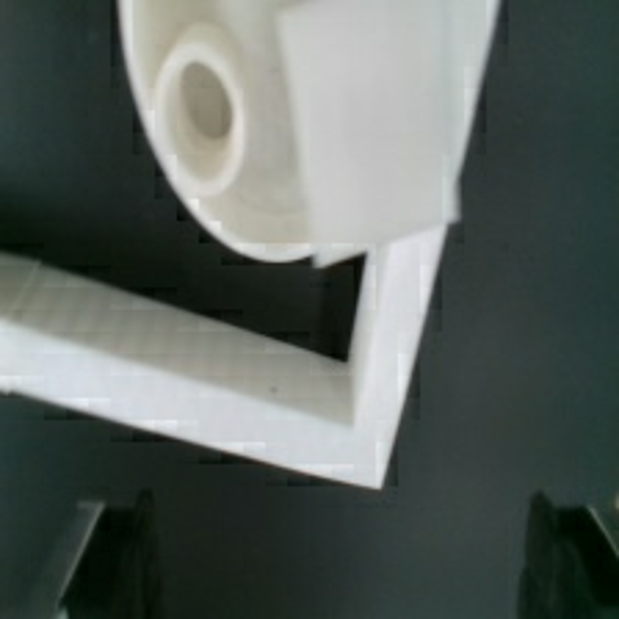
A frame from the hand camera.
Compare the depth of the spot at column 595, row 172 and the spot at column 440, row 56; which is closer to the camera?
The spot at column 440, row 56
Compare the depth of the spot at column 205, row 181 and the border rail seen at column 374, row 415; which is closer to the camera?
The spot at column 205, row 181
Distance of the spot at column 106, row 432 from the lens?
24 centimetres
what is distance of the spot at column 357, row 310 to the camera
22 centimetres
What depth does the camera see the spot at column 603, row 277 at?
22 centimetres
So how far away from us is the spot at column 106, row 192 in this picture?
20 centimetres
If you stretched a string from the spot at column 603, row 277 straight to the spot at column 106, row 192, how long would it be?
24 centimetres
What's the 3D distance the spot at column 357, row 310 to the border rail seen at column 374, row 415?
3 centimetres
